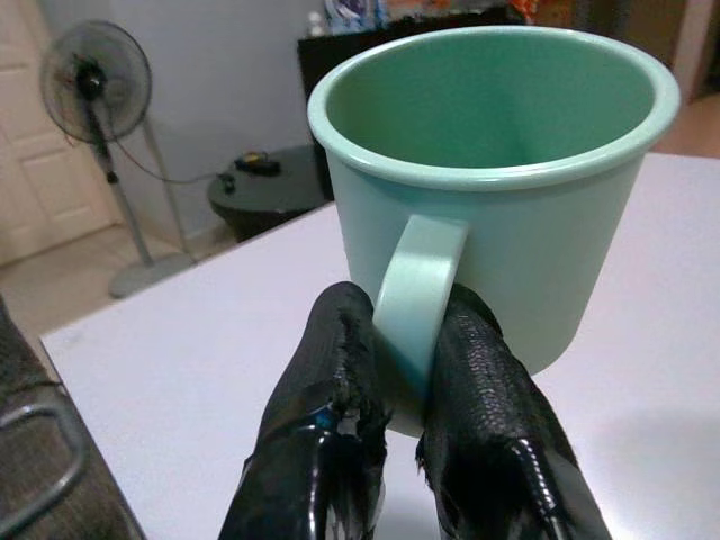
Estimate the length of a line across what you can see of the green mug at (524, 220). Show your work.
True span ≈ 9.8 cm
Edges: (471, 27), (561, 354)
Span in pixels = √((561 − 471)² + (354 − 27)²) = 339 px
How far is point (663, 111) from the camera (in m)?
0.088
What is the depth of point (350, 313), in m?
0.080
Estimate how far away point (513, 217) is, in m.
0.085
